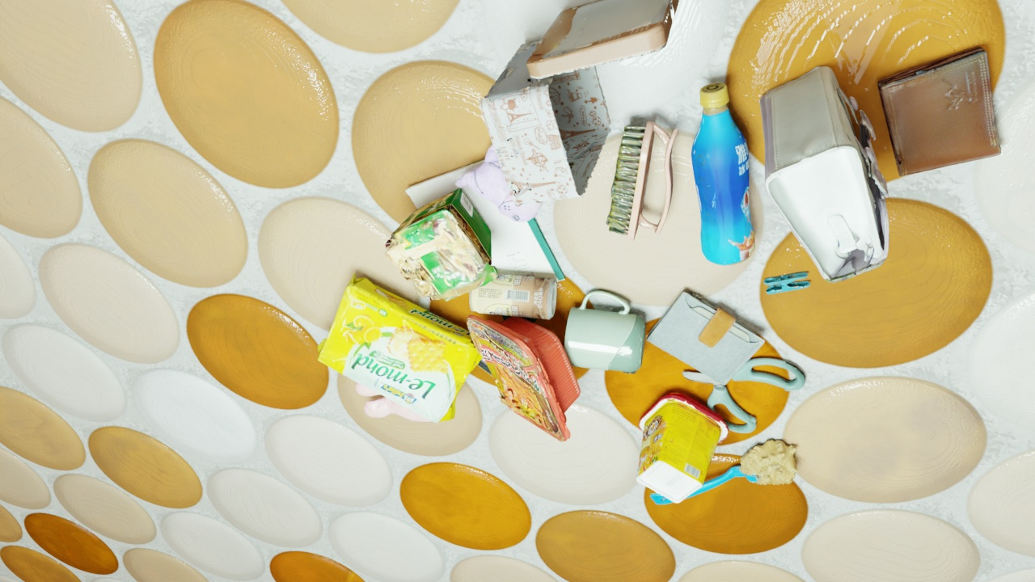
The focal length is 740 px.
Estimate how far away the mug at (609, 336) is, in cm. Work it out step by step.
Edges: (604, 290), (604, 370)
Physical size: about 11.3 cm
Apparent size = 370 - 290 = 80 px
Distance from the camera = focal length * physical size / apparent size = 740 * 11.3 / 80 = 104.5 cm
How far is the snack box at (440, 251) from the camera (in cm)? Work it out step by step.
Edges: (400, 272), (489, 227)
Physical size: about 13.0 cm
Apparent size = sqrt((489 - 400)^2 + (272 - 227)^2) = 100 px
Distance from the camera = focal length * physical size / apparent size = 740 * 13.0 / 100 = 96.2 cm
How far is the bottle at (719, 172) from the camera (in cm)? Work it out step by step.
Edges: (716, 82), (727, 264)
Physical size: about 21.4 cm
Apparent size = sqrt((727 - 716)^2 + (264 - 82)^2) = 182 px
Distance from the camera = focal length * physical size / apparent size = 740 * 21.4 / 182 = 87.0 cm
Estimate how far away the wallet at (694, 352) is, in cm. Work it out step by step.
Edges: (665, 311), (743, 365)
Physical size: about 13.1 cm
Apparent size = sqrt((743 - 665)^2 + (365 - 311)^2) = 95 px
Distance from the camera = focal length * physical size / apparent size = 740 * 13.1 / 95 = 102.0 cm
